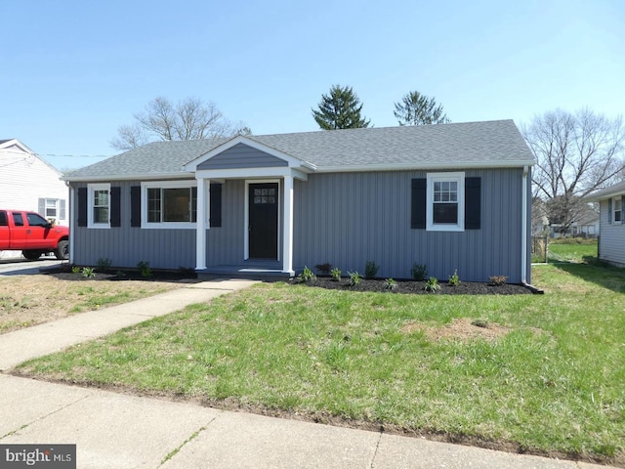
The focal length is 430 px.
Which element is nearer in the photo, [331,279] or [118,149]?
[331,279]

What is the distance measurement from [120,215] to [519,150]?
35.5 feet

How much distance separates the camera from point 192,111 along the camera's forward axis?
38.5 meters

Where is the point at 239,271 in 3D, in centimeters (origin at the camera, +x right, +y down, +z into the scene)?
(-180, 90, 1062)

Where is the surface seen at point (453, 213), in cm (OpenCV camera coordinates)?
(328, -49, 1000)

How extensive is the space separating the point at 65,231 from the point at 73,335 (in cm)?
1292

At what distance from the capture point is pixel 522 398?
11.2 feet

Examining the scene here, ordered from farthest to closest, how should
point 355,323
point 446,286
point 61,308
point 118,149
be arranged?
point 118,149 → point 446,286 → point 61,308 → point 355,323

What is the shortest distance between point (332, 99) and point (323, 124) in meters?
2.44

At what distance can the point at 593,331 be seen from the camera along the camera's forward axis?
540 cm

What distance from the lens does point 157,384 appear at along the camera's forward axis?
376 centimetres

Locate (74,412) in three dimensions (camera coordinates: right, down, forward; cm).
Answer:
(-181, 136, 328)

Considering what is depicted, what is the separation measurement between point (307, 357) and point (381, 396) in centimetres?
112

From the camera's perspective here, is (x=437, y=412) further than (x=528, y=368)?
No

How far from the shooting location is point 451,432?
292cm

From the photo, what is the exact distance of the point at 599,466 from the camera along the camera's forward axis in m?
2.57

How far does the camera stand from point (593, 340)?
4992mm

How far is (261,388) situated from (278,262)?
26.1 feet

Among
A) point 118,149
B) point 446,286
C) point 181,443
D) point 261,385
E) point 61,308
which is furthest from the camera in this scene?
point 118,149

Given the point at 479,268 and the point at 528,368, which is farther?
the point at 479,268

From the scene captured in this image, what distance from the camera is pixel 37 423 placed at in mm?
3086

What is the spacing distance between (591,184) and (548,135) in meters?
6.09

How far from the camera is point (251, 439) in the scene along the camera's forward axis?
9.44ft
